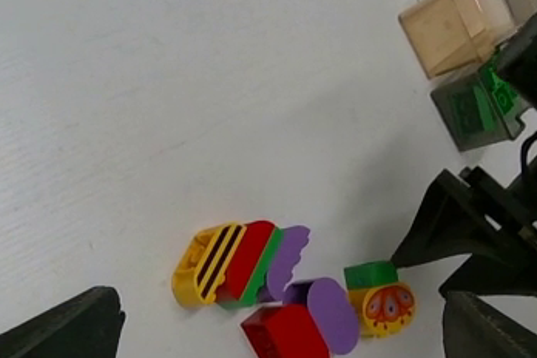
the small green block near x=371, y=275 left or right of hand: Right.
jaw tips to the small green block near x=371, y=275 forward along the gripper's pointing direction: 20.9 centimeters.
